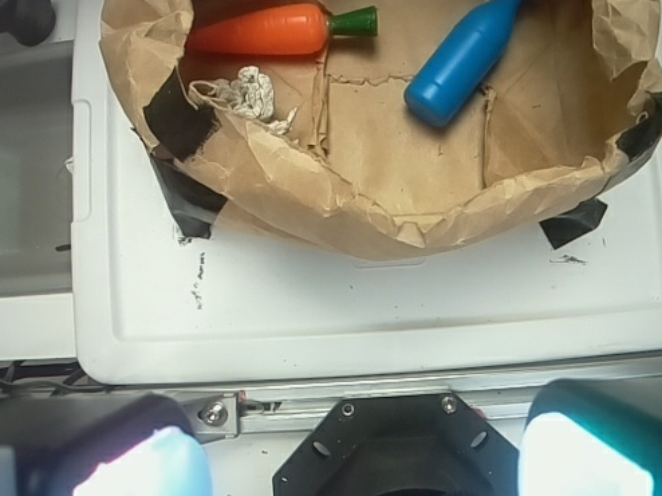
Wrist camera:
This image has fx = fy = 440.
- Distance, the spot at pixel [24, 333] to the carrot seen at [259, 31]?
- 0.253 m
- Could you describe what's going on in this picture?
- An open brown paper bag, held with black tape, sits on a white surface with an orange carrot, a blue bottle and a crumpled whitish piece inside. Below it are a metal rail and dark gripper parts, with bright glowing patches in the bottom corners.
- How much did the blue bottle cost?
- Can't tell from the photo
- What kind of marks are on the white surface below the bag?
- Small dark scuffs or scribbles
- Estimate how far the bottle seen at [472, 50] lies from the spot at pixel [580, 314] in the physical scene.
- 0.176 m
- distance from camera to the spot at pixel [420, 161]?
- 0.287 m
